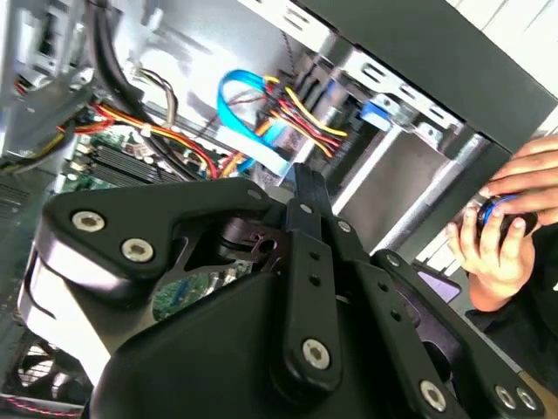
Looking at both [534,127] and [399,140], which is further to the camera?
[399,140]

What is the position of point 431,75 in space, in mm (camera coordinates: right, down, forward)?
(78, -67, 174)

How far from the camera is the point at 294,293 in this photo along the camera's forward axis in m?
0.076

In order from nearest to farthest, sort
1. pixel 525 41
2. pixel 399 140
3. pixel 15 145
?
1. pixel 15 145
2. pixel 399 140
3. pixel 525 41

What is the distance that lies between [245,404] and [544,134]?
48.0 cm

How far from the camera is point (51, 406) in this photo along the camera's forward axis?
30.5 centimetres

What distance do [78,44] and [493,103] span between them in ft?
0.942

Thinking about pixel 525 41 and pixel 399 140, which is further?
pixel 525 41

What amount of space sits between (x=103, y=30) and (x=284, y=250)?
0.550 ft

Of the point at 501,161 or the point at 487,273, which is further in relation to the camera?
the point at 487,273

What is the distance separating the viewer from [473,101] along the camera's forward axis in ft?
0.603

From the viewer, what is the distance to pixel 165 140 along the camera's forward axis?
0.917 ft

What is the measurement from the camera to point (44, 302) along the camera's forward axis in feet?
0.241

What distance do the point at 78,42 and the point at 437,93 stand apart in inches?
10.17

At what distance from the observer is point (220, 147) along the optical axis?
1.186ft

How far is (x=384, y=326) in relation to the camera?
79mm

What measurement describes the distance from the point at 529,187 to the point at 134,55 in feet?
1.414

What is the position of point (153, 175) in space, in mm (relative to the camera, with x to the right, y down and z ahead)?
(-126, -33, 348)

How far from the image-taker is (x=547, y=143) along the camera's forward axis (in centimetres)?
38.0

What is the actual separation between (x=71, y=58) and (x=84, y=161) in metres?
0.100

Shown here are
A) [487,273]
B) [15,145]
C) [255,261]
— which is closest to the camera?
[255,261]

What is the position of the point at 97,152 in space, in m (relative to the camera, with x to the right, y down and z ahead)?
(-0.173, -0.053, 0.328)

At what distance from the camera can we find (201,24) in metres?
0.301
